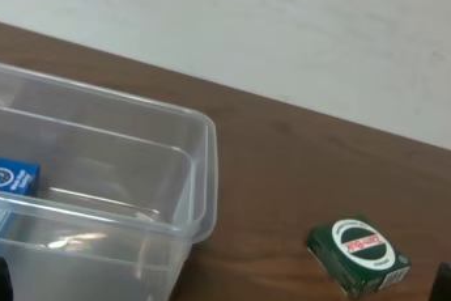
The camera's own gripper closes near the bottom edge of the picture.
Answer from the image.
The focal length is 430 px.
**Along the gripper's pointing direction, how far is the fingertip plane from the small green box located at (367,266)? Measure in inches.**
7.5 in

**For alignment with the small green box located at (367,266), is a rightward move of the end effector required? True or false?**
True

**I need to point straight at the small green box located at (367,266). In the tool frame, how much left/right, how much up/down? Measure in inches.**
4.6 in to the right; 6.2 in down

